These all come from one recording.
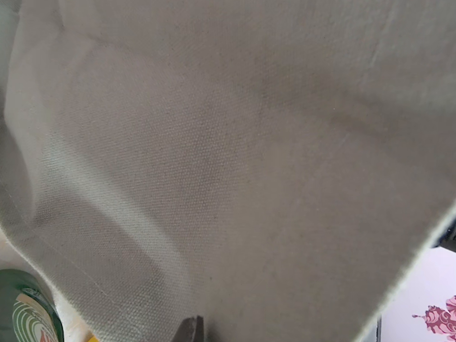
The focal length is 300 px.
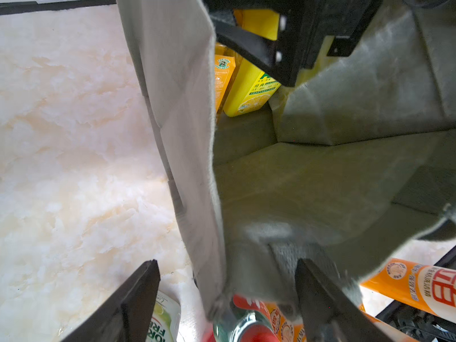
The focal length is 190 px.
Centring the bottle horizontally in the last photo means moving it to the left.
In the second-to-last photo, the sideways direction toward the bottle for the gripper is left.
